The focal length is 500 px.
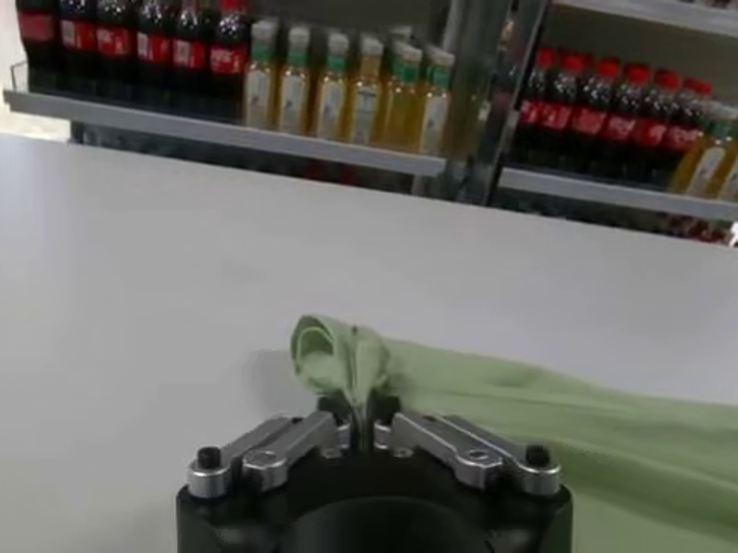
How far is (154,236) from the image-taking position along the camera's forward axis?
13.80 inches

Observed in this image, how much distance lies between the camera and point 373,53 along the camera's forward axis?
38.75 inches

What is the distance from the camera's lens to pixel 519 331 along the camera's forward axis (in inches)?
13.38

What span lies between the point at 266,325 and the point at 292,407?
63 millimetres

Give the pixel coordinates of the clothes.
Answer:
(341, 358)

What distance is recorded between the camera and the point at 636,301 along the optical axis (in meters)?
0.421

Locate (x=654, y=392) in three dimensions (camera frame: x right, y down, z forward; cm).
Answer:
(17.0, 7.0, 30.9)

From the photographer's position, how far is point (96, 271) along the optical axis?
0.972ft

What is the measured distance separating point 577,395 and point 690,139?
3.532ft

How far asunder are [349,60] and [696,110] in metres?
0.732

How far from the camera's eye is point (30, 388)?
206mm

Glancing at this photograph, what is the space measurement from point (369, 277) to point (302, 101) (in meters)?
0.733

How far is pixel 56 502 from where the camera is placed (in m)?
0.165

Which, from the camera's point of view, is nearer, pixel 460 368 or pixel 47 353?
pixel 47 353

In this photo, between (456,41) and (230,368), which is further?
(456,41)

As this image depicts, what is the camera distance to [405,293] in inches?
13.91

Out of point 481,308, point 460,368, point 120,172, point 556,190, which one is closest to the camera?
point 460,368

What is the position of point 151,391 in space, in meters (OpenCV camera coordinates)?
(-0.102, 0.053, 0.222)
